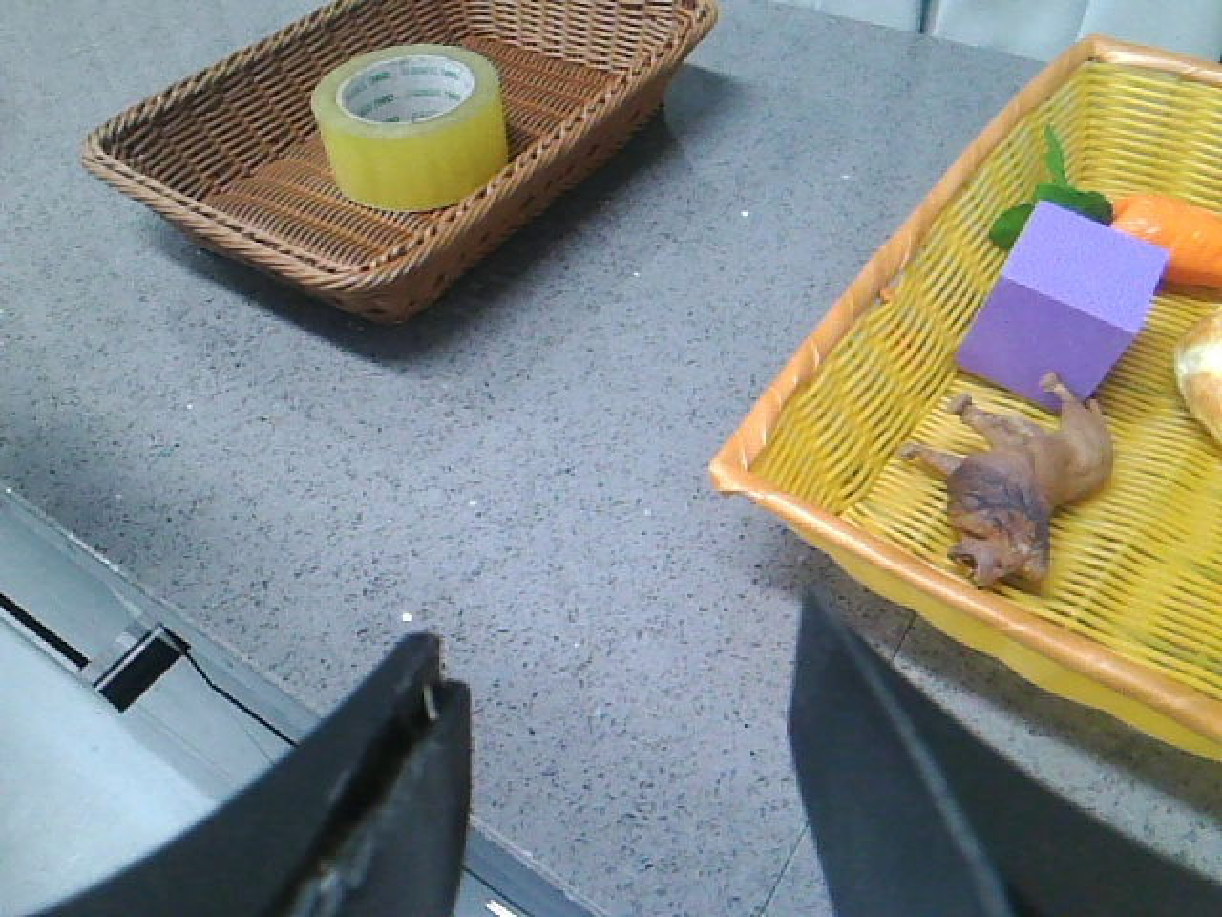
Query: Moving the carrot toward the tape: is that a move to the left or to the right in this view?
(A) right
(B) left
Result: (B) left
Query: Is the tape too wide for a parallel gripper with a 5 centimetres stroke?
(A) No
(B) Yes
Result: (B) Yes
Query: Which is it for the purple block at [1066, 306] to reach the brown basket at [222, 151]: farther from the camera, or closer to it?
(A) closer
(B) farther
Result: (B) farther
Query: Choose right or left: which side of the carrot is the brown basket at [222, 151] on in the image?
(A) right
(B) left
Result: (B) left
